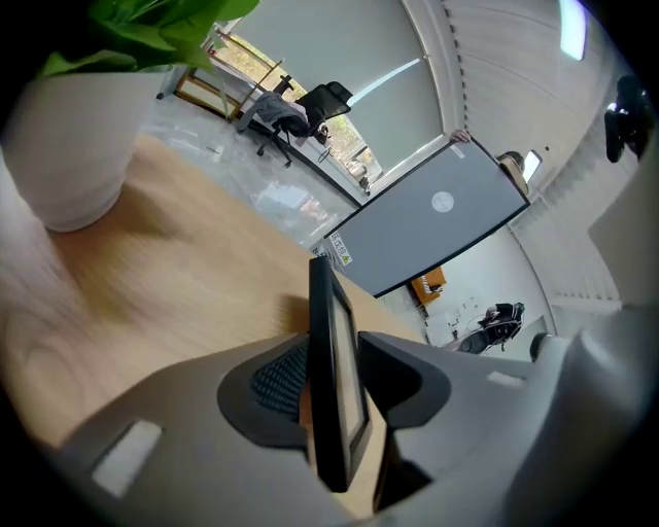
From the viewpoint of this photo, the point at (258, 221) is 174 mm away.
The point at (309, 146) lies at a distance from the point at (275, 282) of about 2275 mm.
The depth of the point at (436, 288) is 2999 mm.
